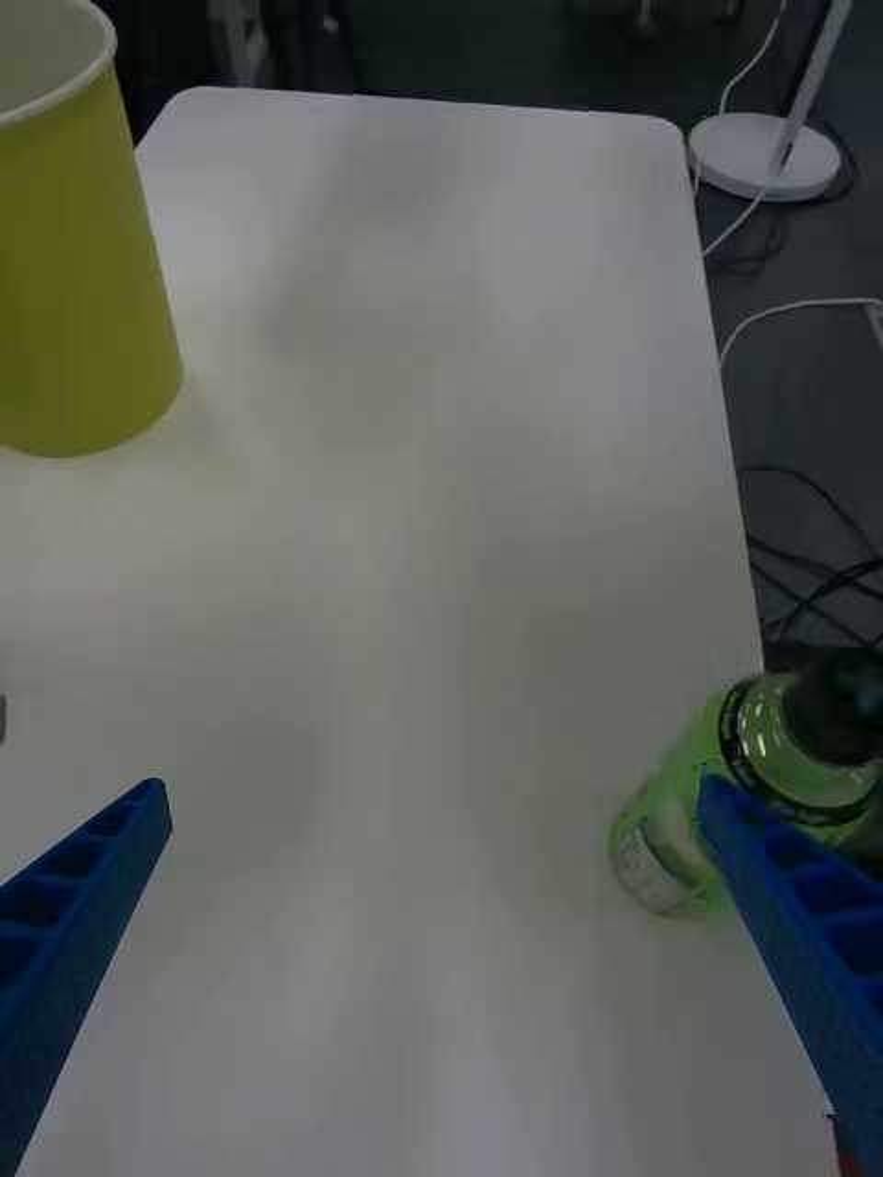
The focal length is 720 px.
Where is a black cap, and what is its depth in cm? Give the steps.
Position in the image: (841, 705)
Edges: (833, 653), (833, 762)
Span in the image = 762 - 653 = 109 px
True span ≈ 3.2 cm
Depth = focal length · true span / span in the image = 720 · 3.2 / 109 = 21.1 cm
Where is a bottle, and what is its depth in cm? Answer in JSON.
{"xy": [817, 749], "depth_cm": 21.7}
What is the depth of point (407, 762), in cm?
41.1
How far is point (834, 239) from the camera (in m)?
2.027
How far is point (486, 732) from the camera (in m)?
0.422
